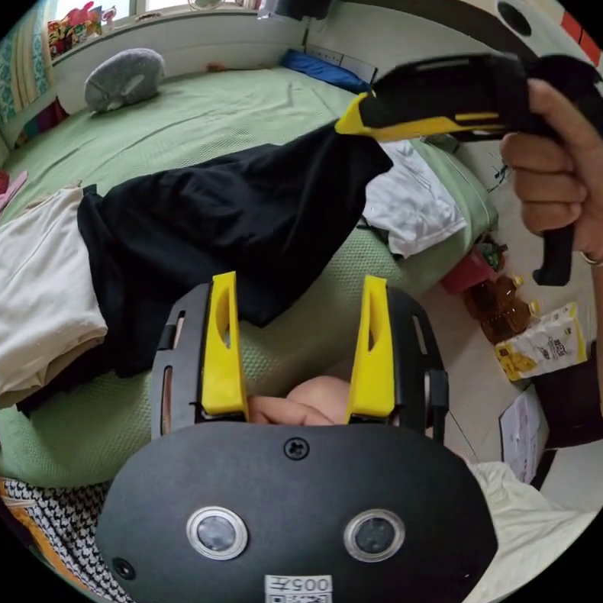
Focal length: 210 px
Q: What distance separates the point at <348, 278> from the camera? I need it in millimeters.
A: 351 millimeters
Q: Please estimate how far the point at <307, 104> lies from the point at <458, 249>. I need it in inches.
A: 30.1 inches
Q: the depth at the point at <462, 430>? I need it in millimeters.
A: 789 millimeters
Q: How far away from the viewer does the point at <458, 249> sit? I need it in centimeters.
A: 49.9 centimeters
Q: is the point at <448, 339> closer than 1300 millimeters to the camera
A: yes
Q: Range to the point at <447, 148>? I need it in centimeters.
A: 73.5 centimeters
